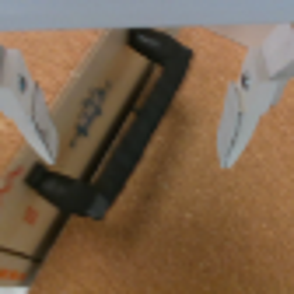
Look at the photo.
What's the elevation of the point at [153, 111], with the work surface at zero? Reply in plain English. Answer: Relative to the work surface, the height of the point at [153, 111] is 15.8 cm.
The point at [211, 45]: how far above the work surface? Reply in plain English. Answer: Measured up from the work surface, the point at [211, 45] is at 0.0 cm.
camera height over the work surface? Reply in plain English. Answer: The camera is 50.2 cm above the work surface.
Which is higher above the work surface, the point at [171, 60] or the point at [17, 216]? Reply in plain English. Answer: The one that's higher is the point at [171, 60].
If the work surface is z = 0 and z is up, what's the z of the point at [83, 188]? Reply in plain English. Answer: Relative to the work surface, the height of the point at [83, 188] is 16.2 cm.
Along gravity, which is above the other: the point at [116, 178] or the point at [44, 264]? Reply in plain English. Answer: Of the point at [116, 178] and the point at [44, 264], the point at [116, 178] is higher.
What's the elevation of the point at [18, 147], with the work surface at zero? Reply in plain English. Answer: Measured up from the work surface, the point at [18, 147] is at 22.2 cm.
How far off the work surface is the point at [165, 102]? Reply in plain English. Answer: Measured up from the work surface, the point at [165, 102] is at 15.7 cm.
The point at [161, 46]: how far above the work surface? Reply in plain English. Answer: The point at [161, 46] is 16.3 cm above the work surface.
